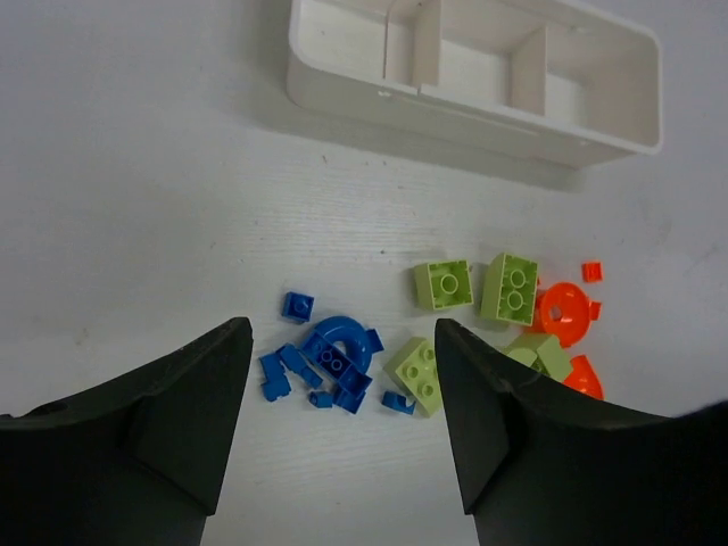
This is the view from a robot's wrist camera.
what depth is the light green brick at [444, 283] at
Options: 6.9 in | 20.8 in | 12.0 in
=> 12.0 in
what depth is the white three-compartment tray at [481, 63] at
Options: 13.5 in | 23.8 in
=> 13.5 in
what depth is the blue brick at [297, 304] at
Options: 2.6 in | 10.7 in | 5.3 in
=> 10.7 in
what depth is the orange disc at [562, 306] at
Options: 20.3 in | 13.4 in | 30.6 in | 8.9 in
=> 13.4 in
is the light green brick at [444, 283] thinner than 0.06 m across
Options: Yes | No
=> Yes
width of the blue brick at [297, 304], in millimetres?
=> 19 mm
